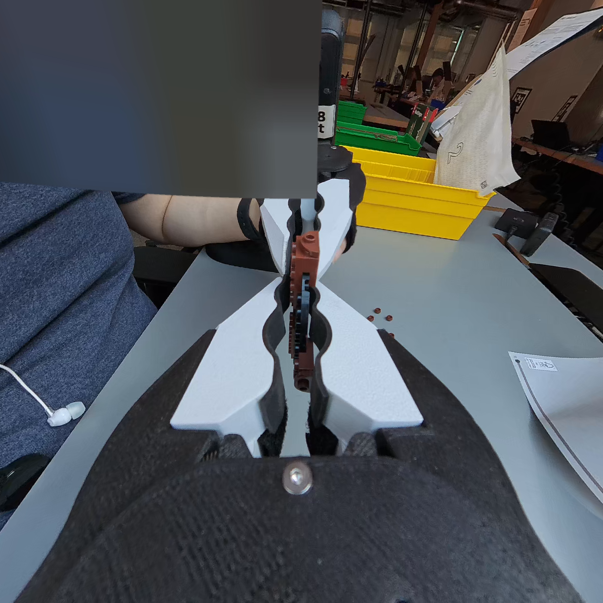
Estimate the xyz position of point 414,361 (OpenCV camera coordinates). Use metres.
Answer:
(0.036, 0.019, 0.082)

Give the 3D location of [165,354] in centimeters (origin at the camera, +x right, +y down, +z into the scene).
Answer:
(-13.7, 5.3, 25.4)

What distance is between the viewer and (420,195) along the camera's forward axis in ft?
1.52

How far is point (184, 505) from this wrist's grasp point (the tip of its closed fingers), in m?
0.12

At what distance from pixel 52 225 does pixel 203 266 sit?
0.578 feet

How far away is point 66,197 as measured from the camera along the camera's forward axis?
0.650ft

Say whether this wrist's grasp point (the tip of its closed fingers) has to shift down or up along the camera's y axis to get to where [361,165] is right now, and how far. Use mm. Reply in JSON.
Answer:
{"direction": "up", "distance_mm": 318}

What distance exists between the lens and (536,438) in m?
0.23

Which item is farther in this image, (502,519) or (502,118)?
(502,118)

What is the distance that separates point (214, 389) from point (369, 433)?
0.143 ft

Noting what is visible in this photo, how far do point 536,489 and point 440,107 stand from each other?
15.504ft

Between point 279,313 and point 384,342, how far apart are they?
43 millimetres

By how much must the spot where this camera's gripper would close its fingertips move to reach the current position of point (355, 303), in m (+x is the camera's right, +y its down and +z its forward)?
(0.076, 0.016, 0.193)

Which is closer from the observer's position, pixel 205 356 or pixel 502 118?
pixel 205 356

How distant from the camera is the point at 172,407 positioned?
6.8 centimetres

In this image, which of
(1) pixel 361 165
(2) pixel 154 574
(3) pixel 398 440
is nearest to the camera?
(2) pixel 154 574

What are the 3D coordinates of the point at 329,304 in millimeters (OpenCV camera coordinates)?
(12, 1, 108)

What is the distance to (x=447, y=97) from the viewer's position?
348.2cm

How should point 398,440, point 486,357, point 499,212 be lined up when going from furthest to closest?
point 499,212 > point 486,357 > point 398,440

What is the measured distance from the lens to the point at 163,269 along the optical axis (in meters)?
0.46

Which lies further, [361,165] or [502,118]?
[361,165]

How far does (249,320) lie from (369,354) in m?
0.05

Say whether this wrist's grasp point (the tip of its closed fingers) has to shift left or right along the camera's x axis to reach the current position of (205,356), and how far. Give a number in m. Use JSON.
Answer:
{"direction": "left", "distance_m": 0.030}

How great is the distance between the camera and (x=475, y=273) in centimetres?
44.0

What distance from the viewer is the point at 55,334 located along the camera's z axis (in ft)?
0.65

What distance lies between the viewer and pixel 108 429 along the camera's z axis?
200 mm

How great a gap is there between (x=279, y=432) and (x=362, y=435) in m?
0.17
